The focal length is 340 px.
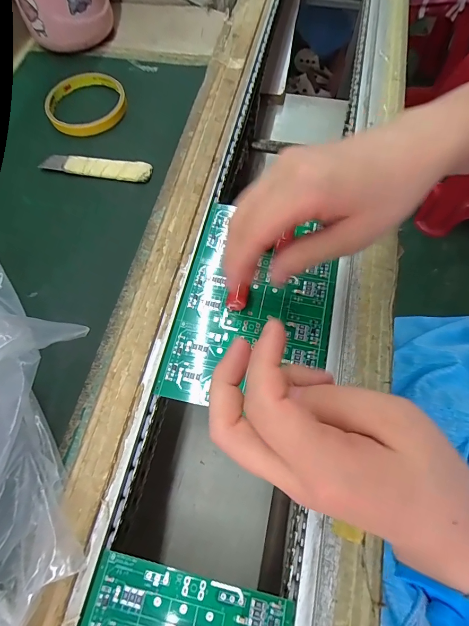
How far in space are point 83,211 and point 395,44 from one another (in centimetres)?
39.6

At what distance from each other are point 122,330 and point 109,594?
172mm

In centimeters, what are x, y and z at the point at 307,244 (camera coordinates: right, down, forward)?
(4.2, -3.9, 19.6)

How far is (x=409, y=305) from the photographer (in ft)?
3.674

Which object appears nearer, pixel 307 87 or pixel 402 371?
pixel 402 371

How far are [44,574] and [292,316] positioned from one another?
22.4cm

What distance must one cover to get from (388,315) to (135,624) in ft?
0.881

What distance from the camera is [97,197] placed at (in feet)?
1.084

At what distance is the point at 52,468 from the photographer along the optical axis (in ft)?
0.711

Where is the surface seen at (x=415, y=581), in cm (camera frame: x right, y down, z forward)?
(8.5, 12.6, 15.8)

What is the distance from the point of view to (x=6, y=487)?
0.206 meters

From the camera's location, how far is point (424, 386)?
1.204 ft

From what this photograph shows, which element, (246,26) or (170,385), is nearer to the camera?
(170,385)

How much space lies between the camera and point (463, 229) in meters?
1.048

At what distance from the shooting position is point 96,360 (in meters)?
0.258

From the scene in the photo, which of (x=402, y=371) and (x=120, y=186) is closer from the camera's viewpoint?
(x=120, y=186)

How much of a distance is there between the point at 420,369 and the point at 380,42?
381mm

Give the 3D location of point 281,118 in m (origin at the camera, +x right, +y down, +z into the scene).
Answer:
(0.073, -0.299, 0.526)

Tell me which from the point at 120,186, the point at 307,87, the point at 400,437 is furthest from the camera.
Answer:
the point at 307,87

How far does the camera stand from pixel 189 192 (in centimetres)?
32.2

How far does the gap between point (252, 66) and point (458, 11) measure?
40.11 inches

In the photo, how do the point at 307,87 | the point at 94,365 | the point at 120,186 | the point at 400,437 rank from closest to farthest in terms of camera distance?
the point at 400,437 < the point at 94,365 < the point at 120,186 < the point at 307,87

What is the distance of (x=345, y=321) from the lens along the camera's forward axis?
27.0 cm
